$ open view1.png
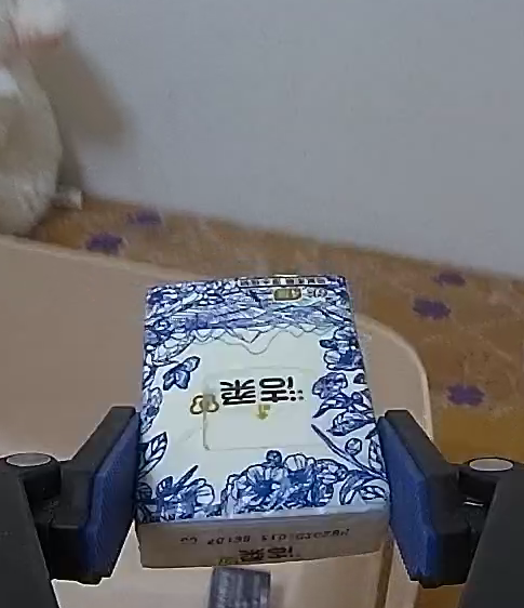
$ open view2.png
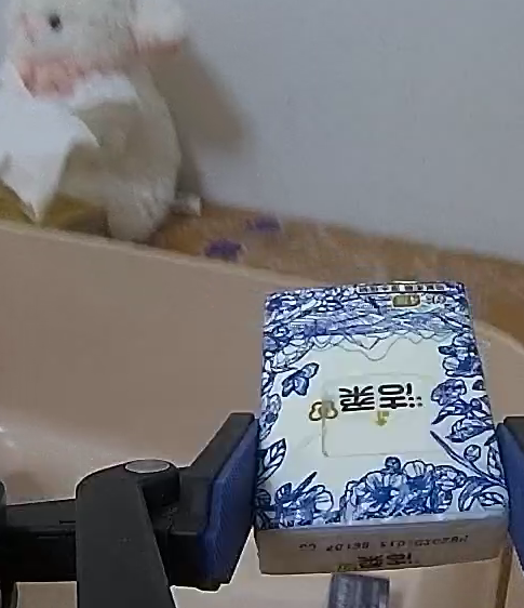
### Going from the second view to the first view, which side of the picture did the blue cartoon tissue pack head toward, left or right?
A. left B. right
A

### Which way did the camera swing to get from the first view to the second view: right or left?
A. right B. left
B

